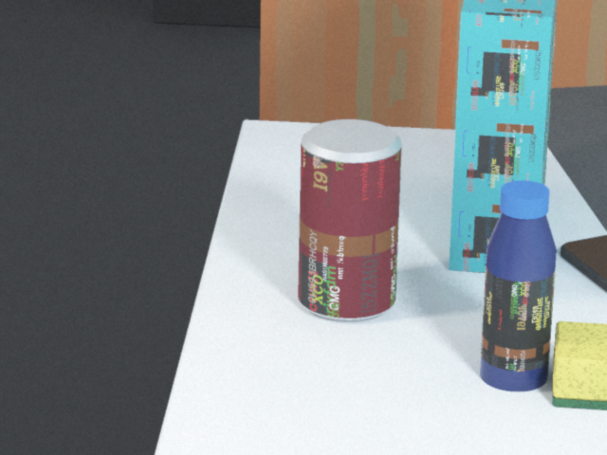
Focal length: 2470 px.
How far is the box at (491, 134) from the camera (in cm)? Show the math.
Physical size ≈ 6.6 cm
Endpoints: (455, 133), (548, 138)
Apparent size = √((548 - 455)² + (138 - 133)²) = 93 px
Depth = focal length · physical size / apparent size = 2470 · 6.6 / 93 = 175.3 cm
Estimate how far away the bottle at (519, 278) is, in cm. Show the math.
Physical size ≈ 13.5 cm
Endpoints: (512, 391), (526, 181)
Apparent size = √((526 - 512)² + (391 - 181)²) = 210 px
Depth = focal length · physical size / apparent size = 2470 · 13.5 / 210 = 158.8 cm
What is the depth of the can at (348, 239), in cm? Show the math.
Physical size ≈ 13.4 cm
Endpoints: (346, 322), (352, 120)
Apparent size = √((352 - 346)² + (322 - 120)²) = 202 px
Depth = focal length · physical size / apparent size = 2470 · 13.4 / 202 = 163.9 cm
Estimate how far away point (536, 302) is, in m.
1.532
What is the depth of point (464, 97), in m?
1.660
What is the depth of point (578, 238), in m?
1.768
